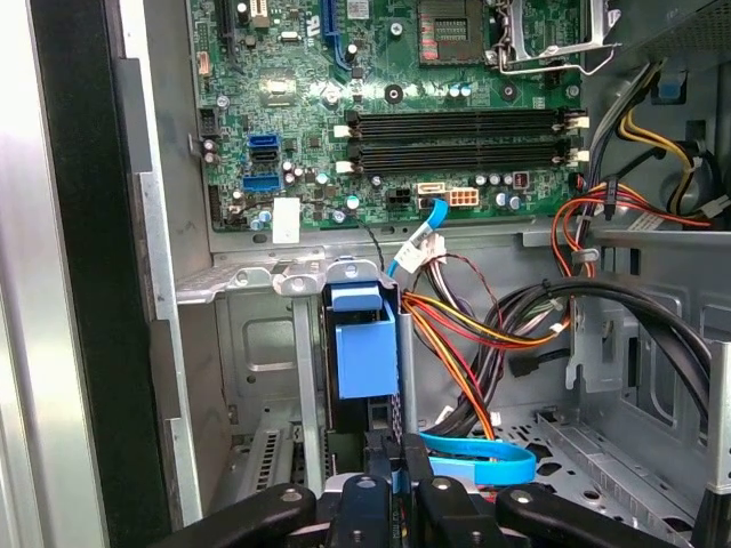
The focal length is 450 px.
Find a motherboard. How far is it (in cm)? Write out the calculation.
Position in the image: (363, 109)
Opposite edges: (199, 116), (579, 107)
Size in pixels = sqrt((579 - 199)**2 + (116 - 107)**2) = 380 px
True size ~ 24.3 cm
Depth = focal length * true size / size in pixels = 450 * 24.3 / 380 = 28.8 cm
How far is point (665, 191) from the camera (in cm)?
32.1
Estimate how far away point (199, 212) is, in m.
0.268
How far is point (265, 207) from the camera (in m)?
0.281
